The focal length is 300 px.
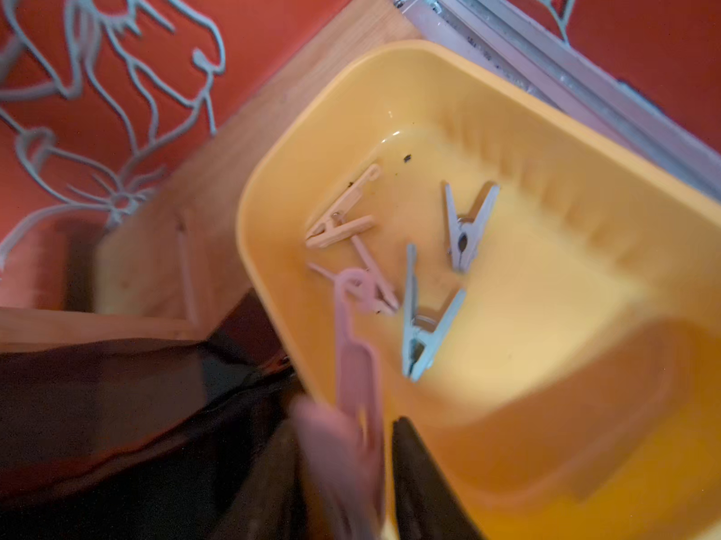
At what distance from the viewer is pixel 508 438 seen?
16.6 cm

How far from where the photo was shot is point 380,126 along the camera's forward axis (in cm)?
22.3

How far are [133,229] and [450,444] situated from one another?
1.348 feet

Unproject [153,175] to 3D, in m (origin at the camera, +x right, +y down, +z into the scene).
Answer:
(-0.271, -0.115, 0.381)

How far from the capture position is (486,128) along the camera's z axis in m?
0.176

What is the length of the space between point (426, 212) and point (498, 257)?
5.5 cm

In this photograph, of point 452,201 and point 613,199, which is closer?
point 613,199

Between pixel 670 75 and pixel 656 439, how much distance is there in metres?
0.205

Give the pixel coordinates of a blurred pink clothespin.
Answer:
[356, 374]

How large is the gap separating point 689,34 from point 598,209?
0.422 feet

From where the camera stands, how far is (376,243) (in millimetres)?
222

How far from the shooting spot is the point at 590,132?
12.6 cm

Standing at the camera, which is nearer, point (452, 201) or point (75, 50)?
point (452, 201)

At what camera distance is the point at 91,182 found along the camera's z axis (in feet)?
1.166

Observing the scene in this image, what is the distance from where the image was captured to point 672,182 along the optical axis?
11.1cm

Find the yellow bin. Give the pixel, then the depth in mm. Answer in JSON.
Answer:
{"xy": [624, 197], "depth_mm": 130}

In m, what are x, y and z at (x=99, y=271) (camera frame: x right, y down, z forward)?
(-0.337, 0.001, 0.374)

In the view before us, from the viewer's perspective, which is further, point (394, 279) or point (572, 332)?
point (394, 279)

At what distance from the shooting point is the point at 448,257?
0.200 meters
